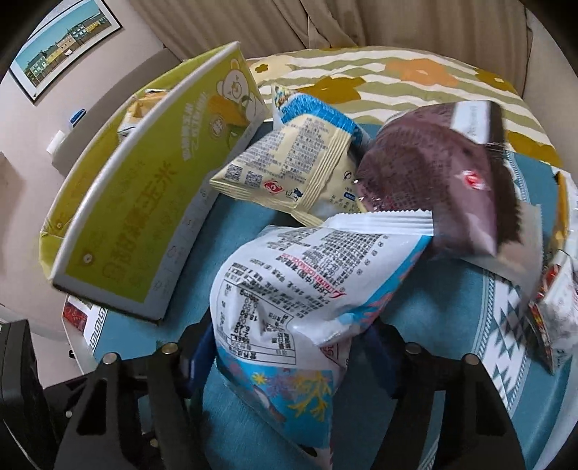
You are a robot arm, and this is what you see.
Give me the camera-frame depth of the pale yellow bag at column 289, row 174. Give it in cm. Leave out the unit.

12.2

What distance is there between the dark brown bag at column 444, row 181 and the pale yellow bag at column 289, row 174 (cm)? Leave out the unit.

8.3

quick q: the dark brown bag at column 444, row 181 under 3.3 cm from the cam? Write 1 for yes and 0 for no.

0

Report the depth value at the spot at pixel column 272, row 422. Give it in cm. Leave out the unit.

7.3

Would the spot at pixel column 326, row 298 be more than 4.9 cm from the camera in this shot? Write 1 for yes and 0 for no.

1

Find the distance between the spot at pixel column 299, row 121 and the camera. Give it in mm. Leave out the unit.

114

